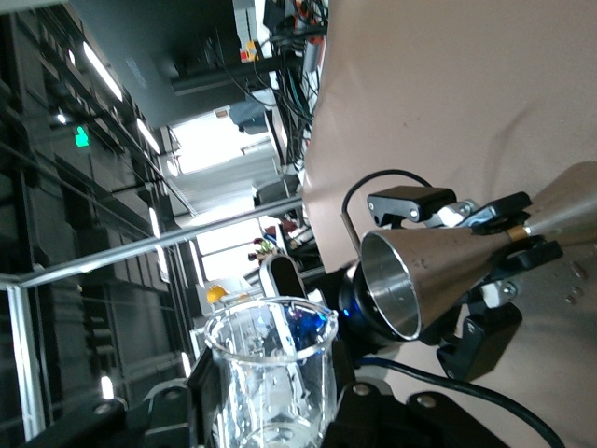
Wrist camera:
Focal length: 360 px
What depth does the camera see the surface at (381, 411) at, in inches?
4.3 in

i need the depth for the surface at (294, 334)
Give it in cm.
16.1 cm

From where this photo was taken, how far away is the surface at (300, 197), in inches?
58.5 in

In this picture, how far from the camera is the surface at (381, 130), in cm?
53.1 cm

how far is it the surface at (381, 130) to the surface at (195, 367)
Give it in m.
0.469 m

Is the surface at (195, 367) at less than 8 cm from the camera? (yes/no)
no

